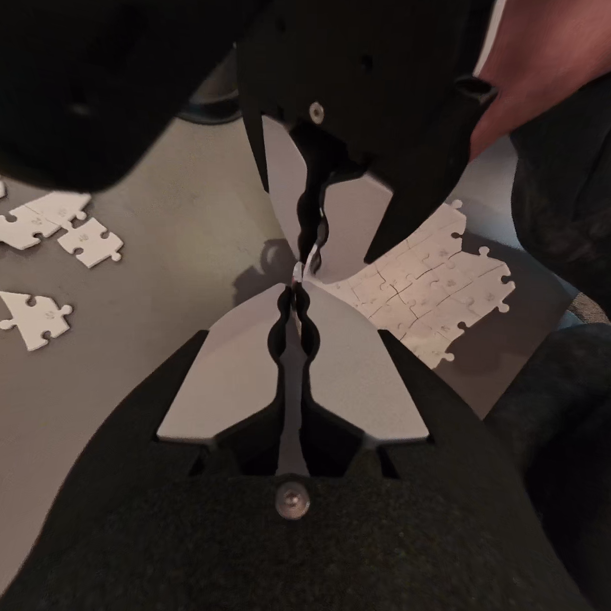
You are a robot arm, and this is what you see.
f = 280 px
The depth at pixel <266, 15> is 3.2 in.
Relative to pixel <400, 193>, pixel <548, 295> is further back by 7.0 in.
Measured point to point, pixel <415, 299> and pixel <266, 15> are 6.7 in apart.
The image puts pixel <415, 299> at a depth of 8.0 in.
The camera is separated from pixel <318, 387> by 2.9 in.
The range from the camera to pixel <233, 357> is 3.3 in.
Judging by eye, pixel <352, 385> is 3.0 in from the camera.
